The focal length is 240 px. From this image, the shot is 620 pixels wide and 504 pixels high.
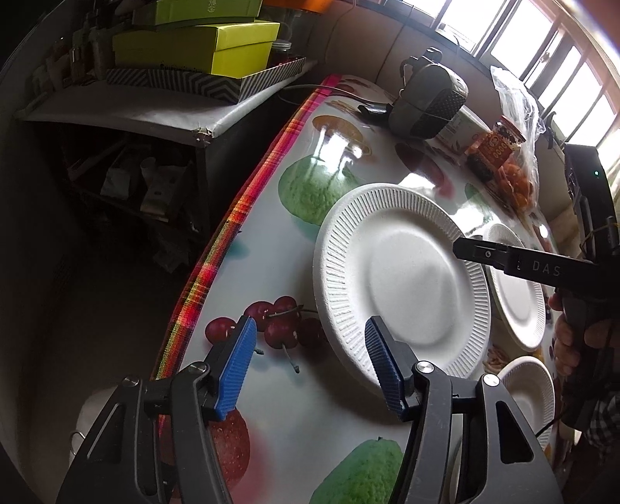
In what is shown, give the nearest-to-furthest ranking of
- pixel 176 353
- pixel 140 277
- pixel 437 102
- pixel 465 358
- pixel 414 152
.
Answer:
pixel 176 353, pixel 465 358, pixel 437 102, pixel 414 152, pixel 140 277

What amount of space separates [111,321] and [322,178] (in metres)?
0.785

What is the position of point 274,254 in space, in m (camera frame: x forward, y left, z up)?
(0.153, 0.022, 0.004)

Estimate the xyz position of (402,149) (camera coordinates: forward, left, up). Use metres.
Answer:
(0.279, -0.126, 0.150)

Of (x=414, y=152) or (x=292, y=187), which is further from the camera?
(x=414, y=152)

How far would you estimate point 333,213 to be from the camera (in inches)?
6.14

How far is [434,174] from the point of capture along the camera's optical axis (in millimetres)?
277

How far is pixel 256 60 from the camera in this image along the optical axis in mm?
266

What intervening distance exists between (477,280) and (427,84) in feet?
0.783

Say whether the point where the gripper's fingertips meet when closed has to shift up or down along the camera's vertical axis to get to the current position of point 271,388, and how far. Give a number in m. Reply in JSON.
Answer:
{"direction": "down", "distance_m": 0.035}

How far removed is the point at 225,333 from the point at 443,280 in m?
0.172

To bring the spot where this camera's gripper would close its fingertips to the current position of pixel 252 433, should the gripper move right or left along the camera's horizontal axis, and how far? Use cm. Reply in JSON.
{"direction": "left", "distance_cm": 2.9}

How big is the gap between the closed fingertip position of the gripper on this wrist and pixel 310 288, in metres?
0.025

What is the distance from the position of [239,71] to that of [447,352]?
1.349ft

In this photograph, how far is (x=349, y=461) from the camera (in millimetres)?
103

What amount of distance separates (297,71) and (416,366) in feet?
1.557

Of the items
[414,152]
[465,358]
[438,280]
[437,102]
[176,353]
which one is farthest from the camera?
[414,152]

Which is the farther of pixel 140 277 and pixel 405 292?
pixel 140 277

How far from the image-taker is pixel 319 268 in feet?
0.455

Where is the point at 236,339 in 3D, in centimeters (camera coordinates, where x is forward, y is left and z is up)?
(9.4, 3.0, -3.3)

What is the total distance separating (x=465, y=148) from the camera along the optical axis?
350 mm

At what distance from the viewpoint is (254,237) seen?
156 mm

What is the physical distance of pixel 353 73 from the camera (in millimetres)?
461

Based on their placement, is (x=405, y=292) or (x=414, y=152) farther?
(x=414, y=152)

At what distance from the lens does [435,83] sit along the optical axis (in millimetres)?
202

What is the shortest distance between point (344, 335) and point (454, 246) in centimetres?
12.8

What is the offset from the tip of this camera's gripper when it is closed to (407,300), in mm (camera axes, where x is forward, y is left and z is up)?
(31, -72, 6)
